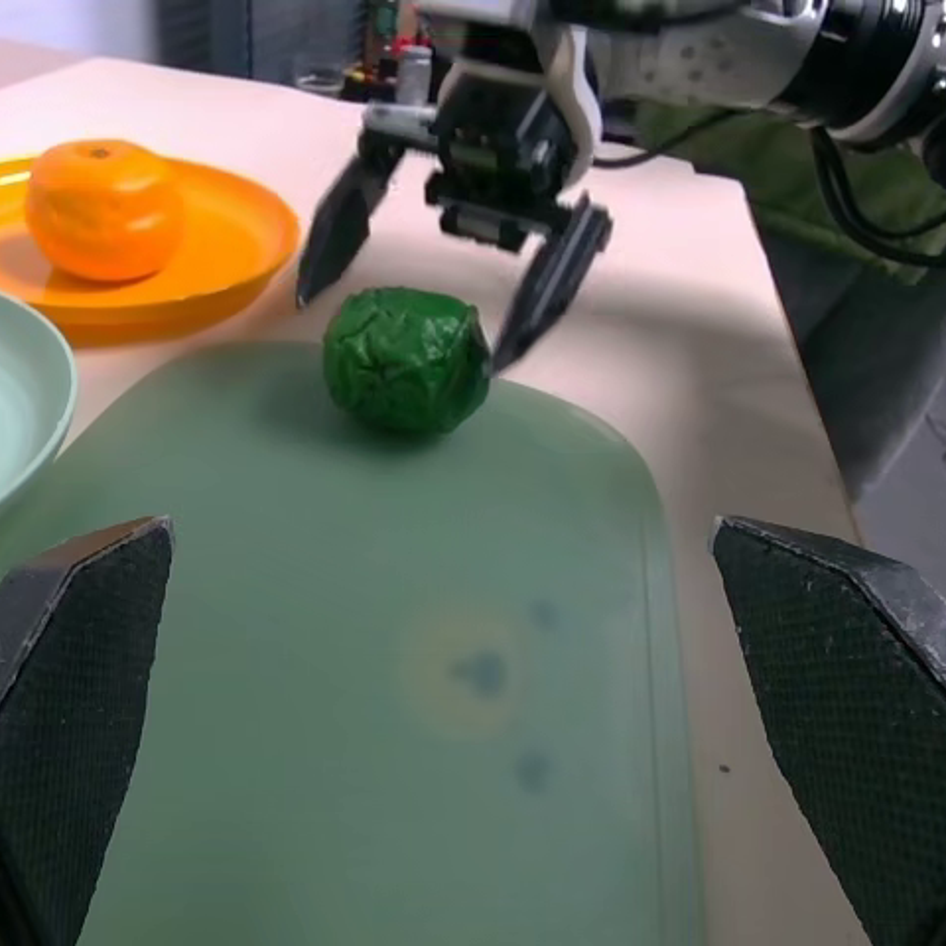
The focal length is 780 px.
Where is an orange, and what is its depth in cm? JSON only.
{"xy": [103, 198], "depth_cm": 35.3}
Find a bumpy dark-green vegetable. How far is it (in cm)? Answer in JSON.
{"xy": [405, 349], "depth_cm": 27.6}
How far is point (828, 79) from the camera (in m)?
0.323
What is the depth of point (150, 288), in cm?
38.2
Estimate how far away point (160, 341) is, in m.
0.345
